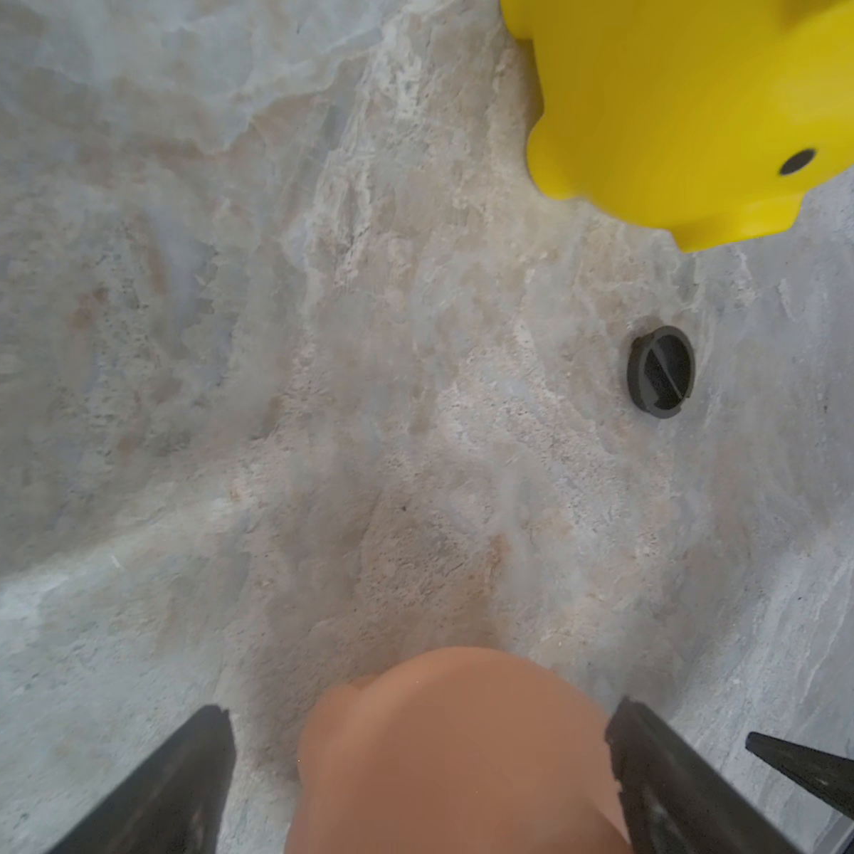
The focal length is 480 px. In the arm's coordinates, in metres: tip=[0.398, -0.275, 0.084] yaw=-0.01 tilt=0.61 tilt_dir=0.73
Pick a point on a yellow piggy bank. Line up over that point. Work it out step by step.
Yellow piggy bank: pixel (712, 104)
Where the gripper would land: (331, 604)
Error right in the image ≈ 0.077 m
Error up in the image ≈ 0.127 m
Image right, in the arm's axes = (cos(yaw), sin(yaw)) = (cos(-0.01), sin(-0.01)) = (1.000, -0.010)
Image up, in the arm's axes = (-sin(yaw), cos(yaw)) = (0.010, 1.000)
Move = error right × image right + error up × image up = 0.077 × (1.000, -0.010) + 0.127 × (0.010, 1.000) = (0.078, 0.126) m
Goal = tip + move = (0.398, -0.275) + (0.078, 0.126) = (0.476, -0.149) m
Distance to move = √(0.078² + 0.126²) = 0.148 m
Lined up before moving (within 0.02 m)? 0.148 ≥ 0.02, so no
